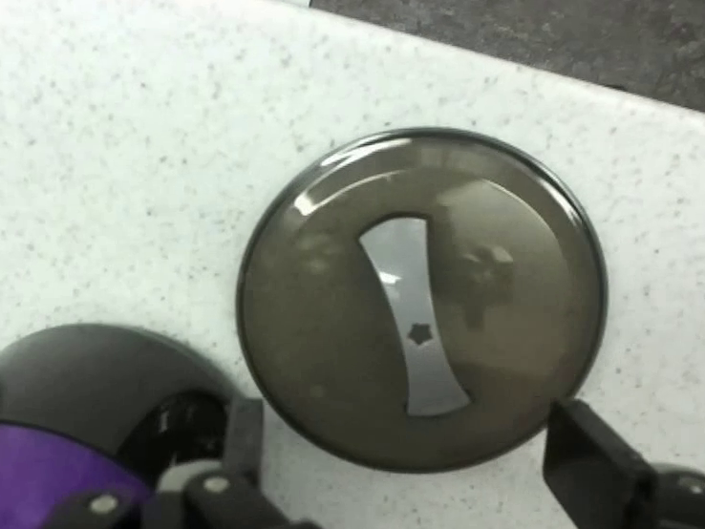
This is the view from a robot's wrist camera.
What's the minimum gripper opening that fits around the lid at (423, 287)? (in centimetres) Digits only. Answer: 11.1
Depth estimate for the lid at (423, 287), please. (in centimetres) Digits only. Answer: 20.4
